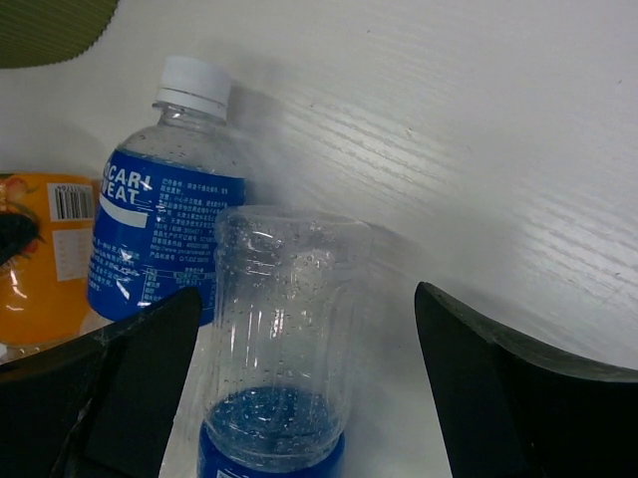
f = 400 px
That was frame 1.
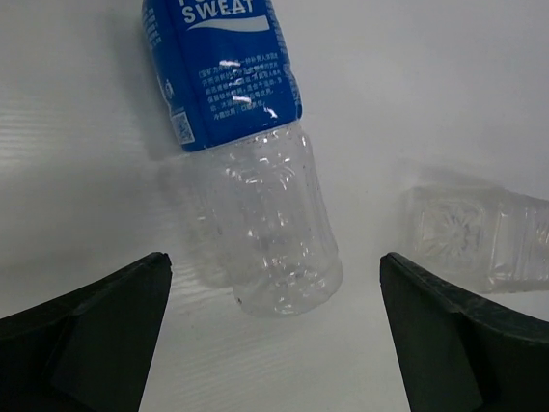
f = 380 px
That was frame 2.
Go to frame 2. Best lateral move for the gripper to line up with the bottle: right.
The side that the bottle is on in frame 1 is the left.
